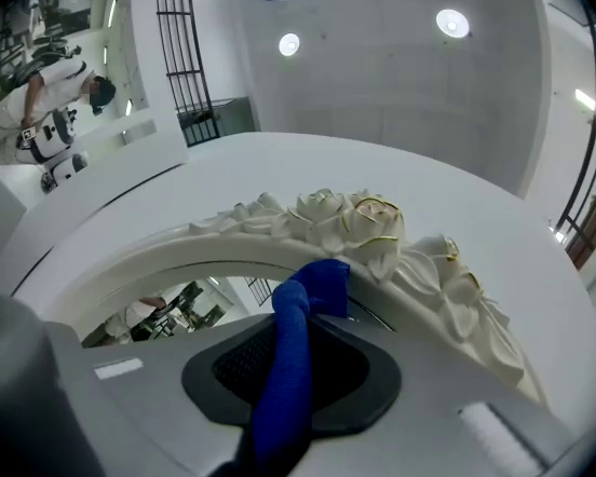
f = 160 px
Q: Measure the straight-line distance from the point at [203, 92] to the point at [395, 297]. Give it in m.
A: 4.623
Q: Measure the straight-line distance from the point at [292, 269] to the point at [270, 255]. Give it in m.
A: 0.024
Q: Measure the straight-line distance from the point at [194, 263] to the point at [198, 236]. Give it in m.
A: 0.034
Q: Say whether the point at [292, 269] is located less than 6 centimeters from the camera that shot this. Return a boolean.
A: false
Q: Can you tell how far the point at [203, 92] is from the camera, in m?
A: 2.527
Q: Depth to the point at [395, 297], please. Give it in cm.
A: 9.4
